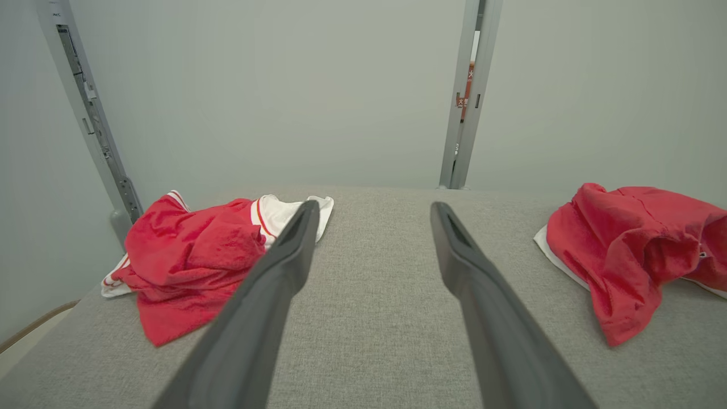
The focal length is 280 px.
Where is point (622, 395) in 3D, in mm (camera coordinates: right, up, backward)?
(196, -152, -196)

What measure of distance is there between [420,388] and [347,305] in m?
0.093

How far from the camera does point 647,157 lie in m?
0.737

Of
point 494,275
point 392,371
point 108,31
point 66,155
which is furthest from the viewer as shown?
point 108,31

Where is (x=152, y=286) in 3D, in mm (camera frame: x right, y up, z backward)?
(-194, -83, -247)

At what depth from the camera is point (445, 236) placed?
0.089 meters

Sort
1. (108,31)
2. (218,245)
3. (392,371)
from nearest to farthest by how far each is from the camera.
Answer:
1. (392,371)
2. (218,245)
3. (108,31)

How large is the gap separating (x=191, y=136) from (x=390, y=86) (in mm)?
570

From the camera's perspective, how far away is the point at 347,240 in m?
0.348

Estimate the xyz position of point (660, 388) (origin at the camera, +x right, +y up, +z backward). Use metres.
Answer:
(0.232, -0.151, -0.198)

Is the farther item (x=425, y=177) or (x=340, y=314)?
(x=425, y=177)

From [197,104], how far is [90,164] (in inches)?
10.97

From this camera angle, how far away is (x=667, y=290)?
279 millimetres

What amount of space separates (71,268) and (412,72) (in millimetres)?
872

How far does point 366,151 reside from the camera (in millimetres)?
772

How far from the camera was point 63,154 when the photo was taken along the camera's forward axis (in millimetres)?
517

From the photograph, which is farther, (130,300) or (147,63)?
(147,63)

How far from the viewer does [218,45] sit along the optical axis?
0.661 metres

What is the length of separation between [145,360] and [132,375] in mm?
13

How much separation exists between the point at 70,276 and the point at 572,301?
0.869 metres

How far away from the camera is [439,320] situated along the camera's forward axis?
0.823 ft

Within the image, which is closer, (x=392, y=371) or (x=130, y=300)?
(x=392, y=371)

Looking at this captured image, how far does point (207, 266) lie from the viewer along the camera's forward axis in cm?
24.5
